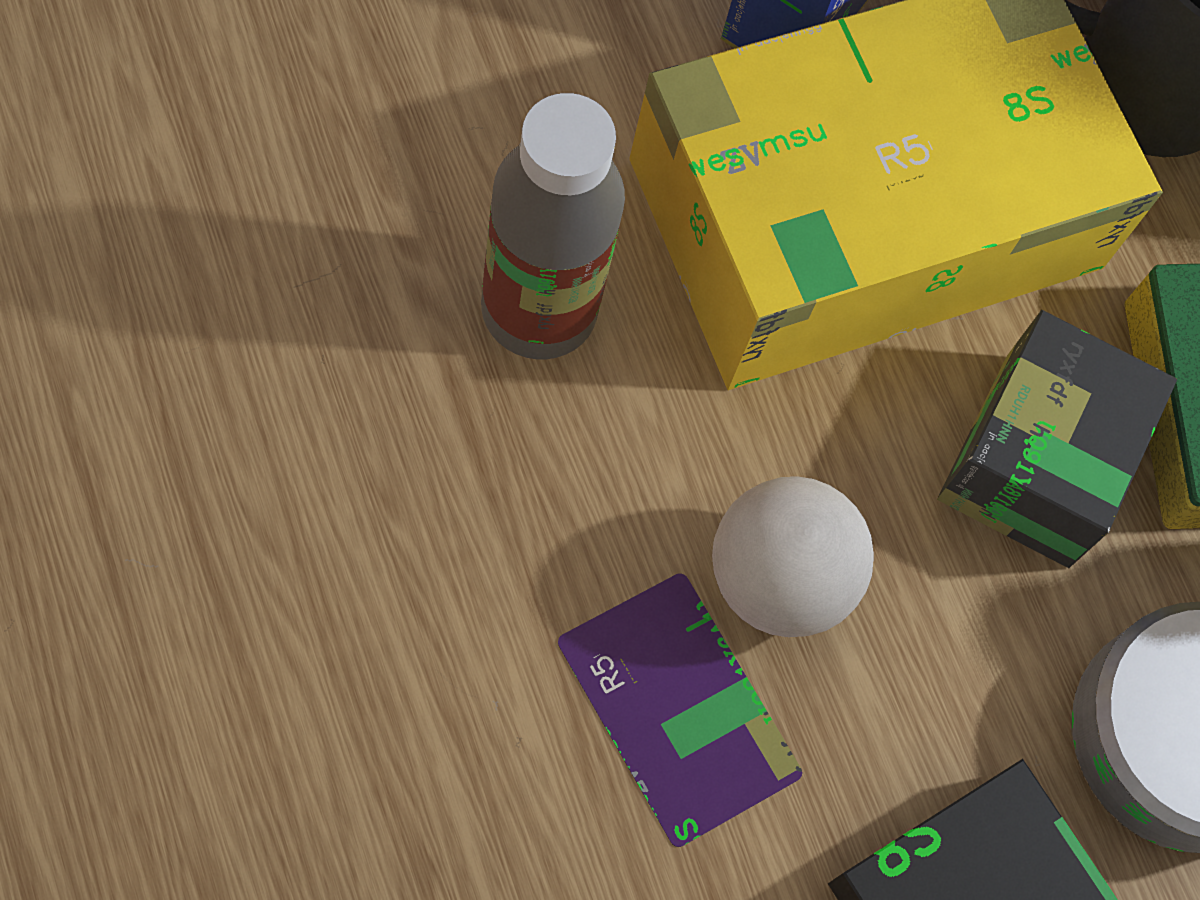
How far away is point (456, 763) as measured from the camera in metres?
0.697

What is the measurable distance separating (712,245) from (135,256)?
0.218 m

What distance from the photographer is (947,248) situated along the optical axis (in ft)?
2.332

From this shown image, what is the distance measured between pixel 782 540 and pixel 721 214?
4.69 inches

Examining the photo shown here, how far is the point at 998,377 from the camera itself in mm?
759

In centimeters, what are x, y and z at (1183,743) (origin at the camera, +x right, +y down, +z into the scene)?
(20.2, 10.1, 68.9)

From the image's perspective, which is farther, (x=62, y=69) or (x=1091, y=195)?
(x=62, y=69)

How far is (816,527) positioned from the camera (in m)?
0.680

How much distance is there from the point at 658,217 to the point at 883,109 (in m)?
0.098

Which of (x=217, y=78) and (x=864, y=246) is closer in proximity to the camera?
(x=864, y=246)

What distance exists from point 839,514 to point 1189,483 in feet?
0.456

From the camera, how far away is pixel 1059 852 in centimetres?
68.0

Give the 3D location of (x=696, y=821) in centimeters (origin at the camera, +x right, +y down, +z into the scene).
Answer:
(3.4, 13.0, 69.8)

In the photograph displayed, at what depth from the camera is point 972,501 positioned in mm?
735

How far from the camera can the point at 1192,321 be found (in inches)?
29.44

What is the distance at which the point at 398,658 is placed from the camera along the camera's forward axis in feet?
2.323

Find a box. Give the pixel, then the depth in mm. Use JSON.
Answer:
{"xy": [1058, 440], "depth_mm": 713}

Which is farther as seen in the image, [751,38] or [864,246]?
[751,38]
